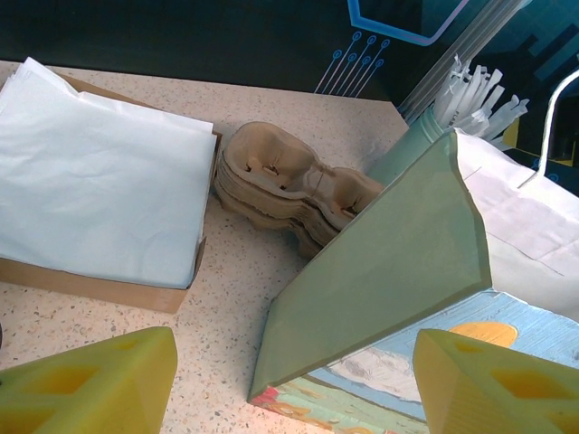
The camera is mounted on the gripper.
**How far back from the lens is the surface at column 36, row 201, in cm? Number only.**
29.9

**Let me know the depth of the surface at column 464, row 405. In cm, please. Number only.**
6.7

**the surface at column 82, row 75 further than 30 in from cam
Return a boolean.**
false

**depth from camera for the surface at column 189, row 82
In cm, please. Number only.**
53.5

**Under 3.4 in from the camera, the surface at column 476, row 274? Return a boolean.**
false

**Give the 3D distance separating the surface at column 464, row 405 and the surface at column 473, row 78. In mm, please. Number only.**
539

